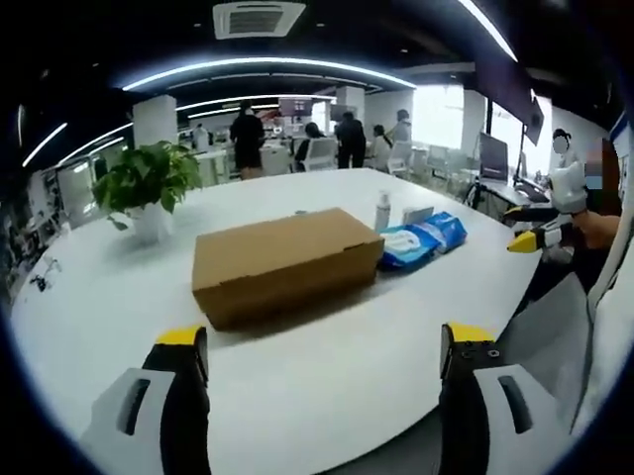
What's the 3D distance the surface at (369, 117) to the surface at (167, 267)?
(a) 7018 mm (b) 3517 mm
a
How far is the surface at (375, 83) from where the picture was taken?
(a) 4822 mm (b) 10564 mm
a
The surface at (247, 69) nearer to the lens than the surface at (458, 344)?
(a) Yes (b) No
b
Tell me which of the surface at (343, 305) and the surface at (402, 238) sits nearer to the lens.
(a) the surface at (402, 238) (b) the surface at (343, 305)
b
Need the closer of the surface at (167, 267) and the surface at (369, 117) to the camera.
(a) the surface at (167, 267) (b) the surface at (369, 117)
a
